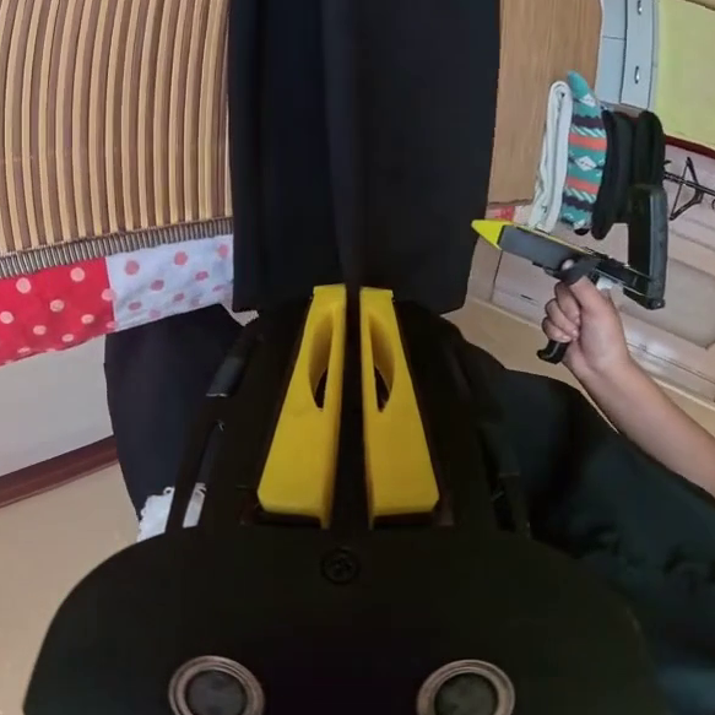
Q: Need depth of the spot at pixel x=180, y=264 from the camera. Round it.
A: 7 in.
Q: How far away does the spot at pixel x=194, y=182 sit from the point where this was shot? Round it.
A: 6 in.
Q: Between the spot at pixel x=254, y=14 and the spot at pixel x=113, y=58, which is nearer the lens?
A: The spot at pixel x=113, y=58.
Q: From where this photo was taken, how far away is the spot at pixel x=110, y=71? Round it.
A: 4 in.
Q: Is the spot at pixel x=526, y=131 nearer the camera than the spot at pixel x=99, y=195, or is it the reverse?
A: The spot at pixel x=99, y=195.
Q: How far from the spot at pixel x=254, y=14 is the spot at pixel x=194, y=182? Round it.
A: 4 in.
